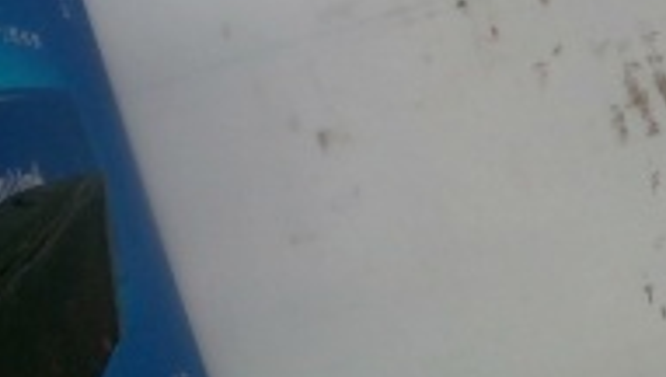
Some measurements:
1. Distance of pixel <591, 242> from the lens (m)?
0.301 m
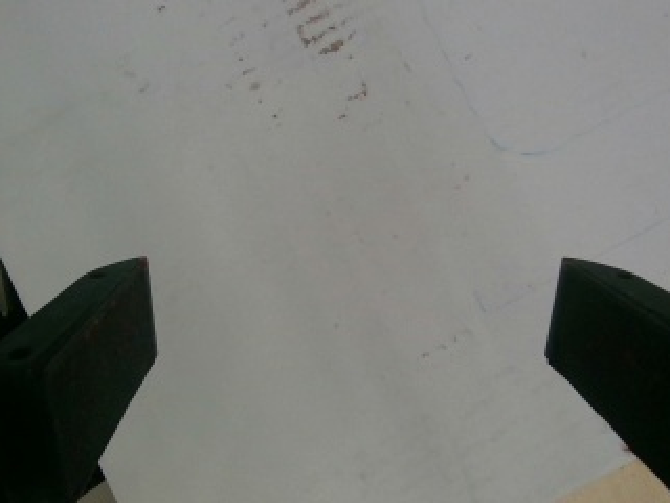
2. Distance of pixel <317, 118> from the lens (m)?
0.282 m
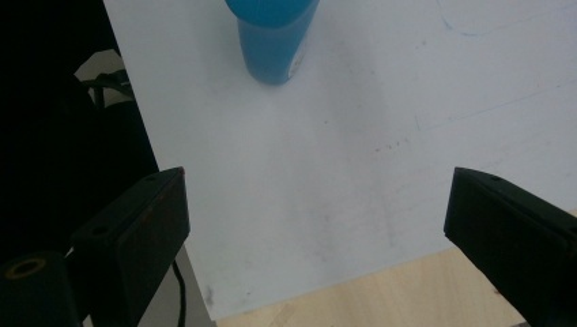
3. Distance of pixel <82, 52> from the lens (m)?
0.490 m
